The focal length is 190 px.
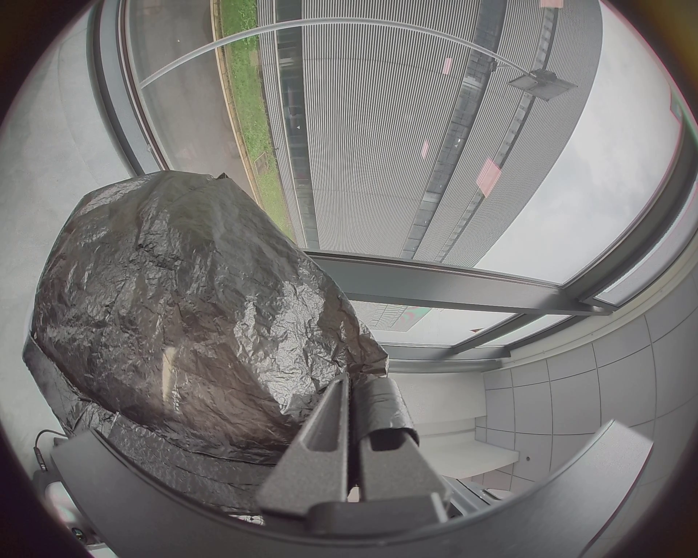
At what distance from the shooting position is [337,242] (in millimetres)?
709

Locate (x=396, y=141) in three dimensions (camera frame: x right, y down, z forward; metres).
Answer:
(0.121, -0.353, 0.408)

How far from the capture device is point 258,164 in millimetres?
460

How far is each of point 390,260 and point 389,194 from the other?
0.302 metres

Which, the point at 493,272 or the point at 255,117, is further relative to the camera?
the point at 493,272

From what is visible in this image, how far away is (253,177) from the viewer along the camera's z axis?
48.7 cm

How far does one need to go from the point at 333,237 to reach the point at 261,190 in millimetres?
298

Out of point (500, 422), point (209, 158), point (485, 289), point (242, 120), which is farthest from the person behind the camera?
point (500, 422)

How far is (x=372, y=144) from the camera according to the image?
1.327ft

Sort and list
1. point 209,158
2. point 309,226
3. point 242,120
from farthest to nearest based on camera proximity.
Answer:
1. point 309,226
2. point 209,158
3. point 242,120

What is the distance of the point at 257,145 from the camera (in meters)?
0.427

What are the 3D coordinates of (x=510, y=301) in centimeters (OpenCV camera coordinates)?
(82.8, 11.1, 78.3)

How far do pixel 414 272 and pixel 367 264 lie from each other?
0.693ft

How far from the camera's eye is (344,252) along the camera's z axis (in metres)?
0.749

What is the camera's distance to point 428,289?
2.502ft

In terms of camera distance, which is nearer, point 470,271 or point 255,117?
point 255,117

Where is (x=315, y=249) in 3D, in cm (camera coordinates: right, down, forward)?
(-13.4, -12.2, 75.1)

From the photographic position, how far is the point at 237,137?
381 millimetres

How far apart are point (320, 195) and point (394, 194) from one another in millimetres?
227

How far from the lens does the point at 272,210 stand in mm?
602

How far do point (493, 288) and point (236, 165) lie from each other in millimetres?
1177

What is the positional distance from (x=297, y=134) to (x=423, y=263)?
0.699 m

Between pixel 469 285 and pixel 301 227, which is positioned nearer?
pixel 301 227
